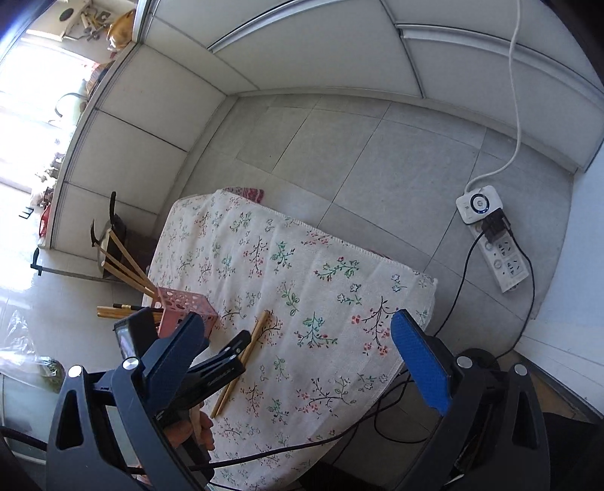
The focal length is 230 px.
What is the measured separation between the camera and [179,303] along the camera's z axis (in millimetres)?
341

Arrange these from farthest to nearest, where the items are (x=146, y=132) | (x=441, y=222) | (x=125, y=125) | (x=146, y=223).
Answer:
(x=146, y=223) > (x=146, y=132) > (x=125, y=125) > (x=441, y=222)

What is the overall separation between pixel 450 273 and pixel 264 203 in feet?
1.986

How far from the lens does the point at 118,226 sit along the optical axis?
861 mm

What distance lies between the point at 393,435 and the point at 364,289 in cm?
43.5

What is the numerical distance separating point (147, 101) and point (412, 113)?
47.27 inches

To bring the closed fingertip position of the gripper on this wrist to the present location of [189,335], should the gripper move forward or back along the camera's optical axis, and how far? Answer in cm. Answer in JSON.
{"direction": "back", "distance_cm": 3.8}

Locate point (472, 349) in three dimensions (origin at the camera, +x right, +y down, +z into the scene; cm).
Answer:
(33.8, 19.5, 32.9)

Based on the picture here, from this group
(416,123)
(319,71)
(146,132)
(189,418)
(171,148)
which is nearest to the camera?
(189,418)

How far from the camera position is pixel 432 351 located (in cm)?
7.3

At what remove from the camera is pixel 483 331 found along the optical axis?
33.3cm

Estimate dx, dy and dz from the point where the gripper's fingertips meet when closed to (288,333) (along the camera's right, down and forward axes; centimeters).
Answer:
(-1.3, 7.1, 15.8)

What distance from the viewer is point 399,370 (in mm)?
199

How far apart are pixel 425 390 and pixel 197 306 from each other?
1.239 feet

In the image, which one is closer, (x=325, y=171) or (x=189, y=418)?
(x=189, y=418)

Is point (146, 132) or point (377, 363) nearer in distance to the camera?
point (377, 363)

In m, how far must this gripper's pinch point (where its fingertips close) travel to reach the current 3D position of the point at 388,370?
0.146

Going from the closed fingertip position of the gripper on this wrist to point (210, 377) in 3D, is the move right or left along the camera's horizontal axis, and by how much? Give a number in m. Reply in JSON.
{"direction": "left", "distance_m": 0.087}

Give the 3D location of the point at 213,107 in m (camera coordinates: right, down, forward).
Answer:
(-0.489, -0.822, 1.101)

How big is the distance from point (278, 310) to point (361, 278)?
4.82 inches

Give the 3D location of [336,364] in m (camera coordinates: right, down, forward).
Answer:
(0.043, 0.129, 0.237)

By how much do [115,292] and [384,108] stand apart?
57.02 inches

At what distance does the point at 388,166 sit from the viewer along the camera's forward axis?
1.764 ft

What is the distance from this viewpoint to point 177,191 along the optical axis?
123.3 centimetres

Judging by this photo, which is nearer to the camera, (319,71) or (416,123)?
(416,123)

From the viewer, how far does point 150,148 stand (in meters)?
0.978

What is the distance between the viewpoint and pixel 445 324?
38.7cm
